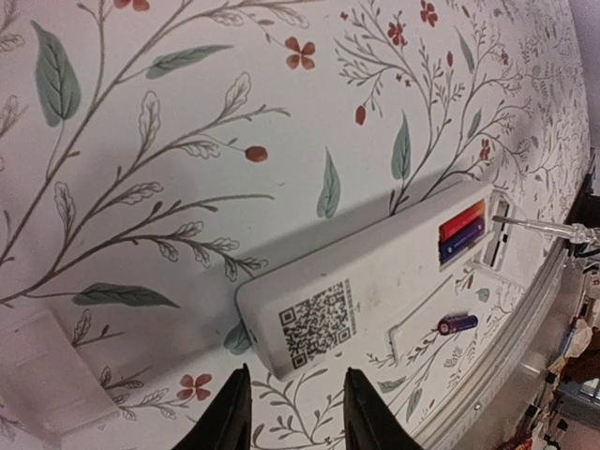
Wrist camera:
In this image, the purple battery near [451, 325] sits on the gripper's right.
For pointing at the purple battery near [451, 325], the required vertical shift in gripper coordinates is down.
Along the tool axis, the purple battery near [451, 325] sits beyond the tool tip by 74 mm.
